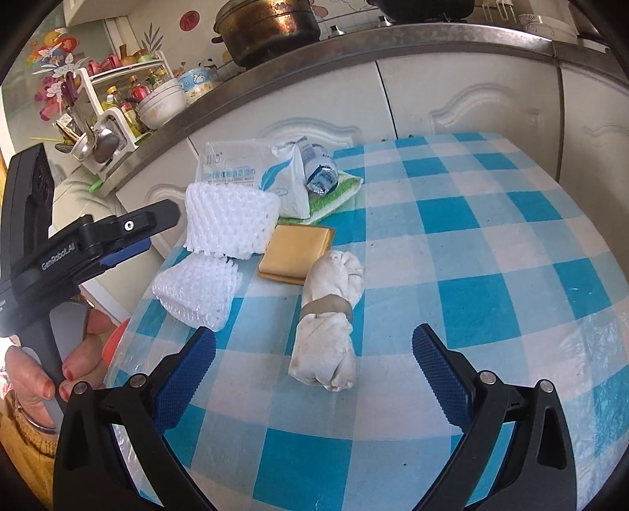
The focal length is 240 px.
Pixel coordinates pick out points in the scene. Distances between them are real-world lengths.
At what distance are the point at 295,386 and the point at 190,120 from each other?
49.8 cm

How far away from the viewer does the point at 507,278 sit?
0.14 m

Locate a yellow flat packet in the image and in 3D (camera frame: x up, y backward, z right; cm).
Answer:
(297,252), at (0.7, -21.9, -1.7)

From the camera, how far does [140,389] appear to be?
0.06 meters

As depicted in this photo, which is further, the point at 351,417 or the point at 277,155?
the point at 277,155

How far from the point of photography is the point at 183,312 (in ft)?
0.60

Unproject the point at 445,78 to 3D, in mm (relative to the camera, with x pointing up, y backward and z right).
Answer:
(315, -285, 223)

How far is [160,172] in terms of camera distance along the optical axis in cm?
50.4

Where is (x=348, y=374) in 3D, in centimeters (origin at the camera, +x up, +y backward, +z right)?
(-6.3, -12.2, 1.7)

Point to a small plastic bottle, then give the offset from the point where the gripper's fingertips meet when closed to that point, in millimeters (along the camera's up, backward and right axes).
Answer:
[320, 167], offset (130, -103, 4)

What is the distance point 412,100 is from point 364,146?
0.424 ft

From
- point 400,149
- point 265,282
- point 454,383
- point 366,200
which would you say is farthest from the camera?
point 400,149

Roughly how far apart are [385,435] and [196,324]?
16.6cm

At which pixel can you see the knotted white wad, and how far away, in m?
(328,326), 0.133 m

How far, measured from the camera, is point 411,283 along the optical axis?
17.5 cm

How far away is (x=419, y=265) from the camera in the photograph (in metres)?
0.18

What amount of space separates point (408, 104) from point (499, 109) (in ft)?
0.62

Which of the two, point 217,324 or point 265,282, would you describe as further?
point 265,282

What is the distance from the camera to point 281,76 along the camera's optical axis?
0.32 metres

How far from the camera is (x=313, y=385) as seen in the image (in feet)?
0.47
